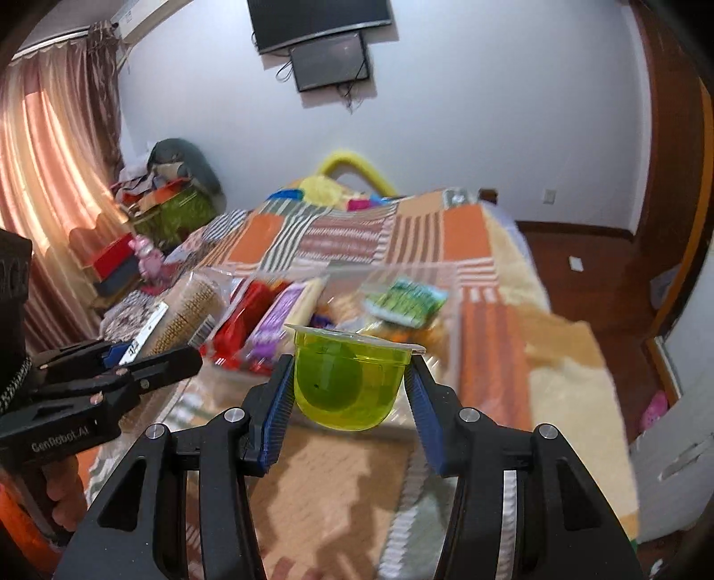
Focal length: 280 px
Point to a green jelly cup. If it isn't there, say "can't see it".
=> (350, 379)
At which pixel can you see a green packet, and how far away, in mm? If it isn't there, say "can't see it".
=> (404, 299), 227 mm
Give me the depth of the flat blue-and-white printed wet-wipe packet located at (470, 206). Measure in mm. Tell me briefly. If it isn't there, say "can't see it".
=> can't see it
